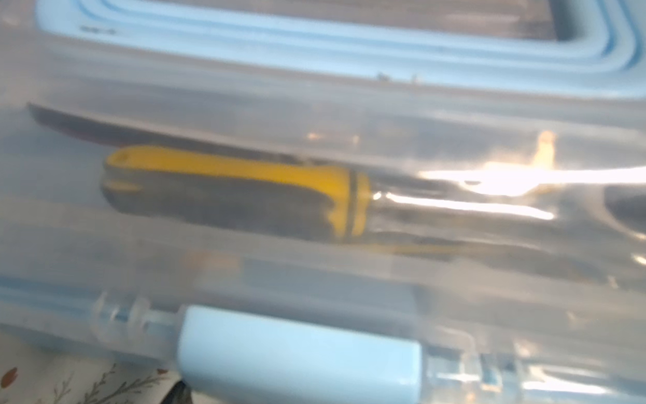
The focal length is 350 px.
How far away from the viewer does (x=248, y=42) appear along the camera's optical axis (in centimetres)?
7.8

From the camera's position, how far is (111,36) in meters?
0.07

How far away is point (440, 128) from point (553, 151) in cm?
2.0

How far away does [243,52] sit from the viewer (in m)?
0.08

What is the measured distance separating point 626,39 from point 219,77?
0.09m

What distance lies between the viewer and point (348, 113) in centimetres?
6.9

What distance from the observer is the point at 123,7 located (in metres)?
0.08

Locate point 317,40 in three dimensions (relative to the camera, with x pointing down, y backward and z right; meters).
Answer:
(-0.035, -0.080, -0.002)

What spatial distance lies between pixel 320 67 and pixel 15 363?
0.17 m

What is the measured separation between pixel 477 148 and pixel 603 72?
0.119 feet

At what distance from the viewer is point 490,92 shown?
0.242ft

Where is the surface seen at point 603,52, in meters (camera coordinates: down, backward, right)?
(-0.031, -0.083, 0.060)

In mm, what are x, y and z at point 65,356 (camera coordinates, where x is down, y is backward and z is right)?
(61, -138, -110)

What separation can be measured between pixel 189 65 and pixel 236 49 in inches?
0.44

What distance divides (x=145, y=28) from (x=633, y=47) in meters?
0.11

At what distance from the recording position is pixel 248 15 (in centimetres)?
8.4

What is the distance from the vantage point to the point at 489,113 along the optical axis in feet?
0.23

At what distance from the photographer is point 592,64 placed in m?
0.08
